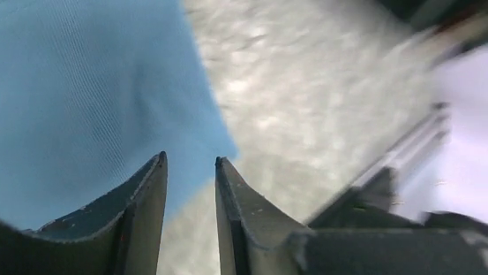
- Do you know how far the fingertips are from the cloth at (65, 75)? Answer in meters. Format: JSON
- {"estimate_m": 0.094}
